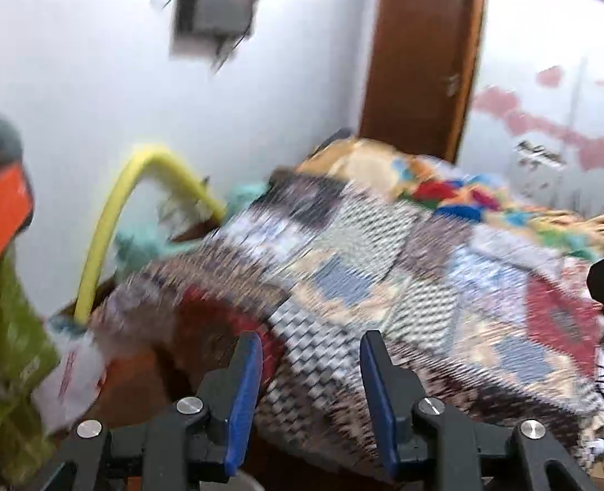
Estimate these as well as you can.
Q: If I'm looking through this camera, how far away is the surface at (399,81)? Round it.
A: 276 cm.
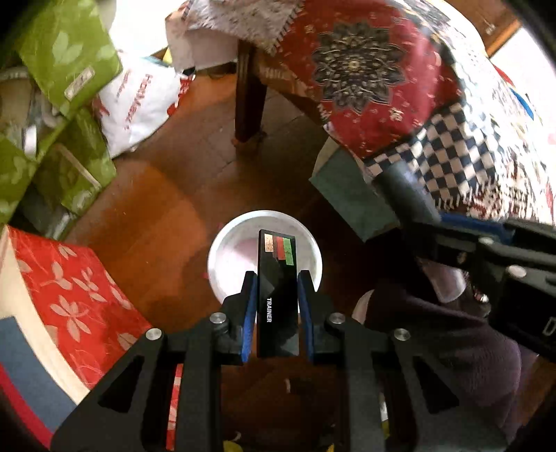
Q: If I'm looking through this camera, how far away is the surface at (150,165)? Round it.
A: 52 cm.
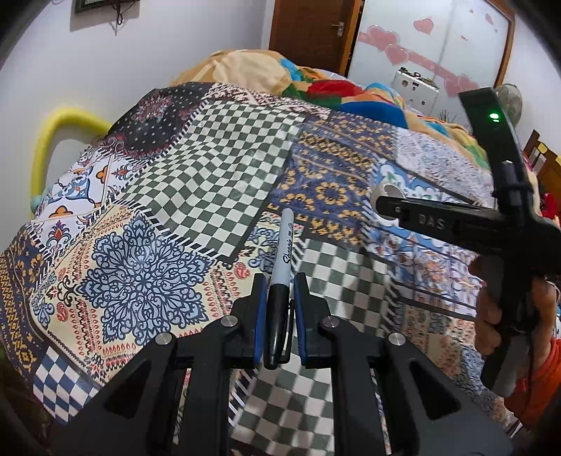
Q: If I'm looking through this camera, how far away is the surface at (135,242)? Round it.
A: 18 cm.
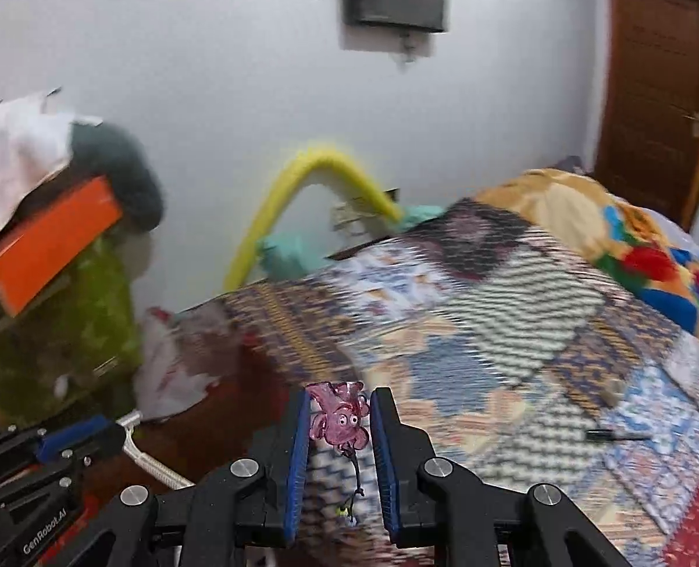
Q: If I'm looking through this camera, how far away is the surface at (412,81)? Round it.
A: 122 cm.
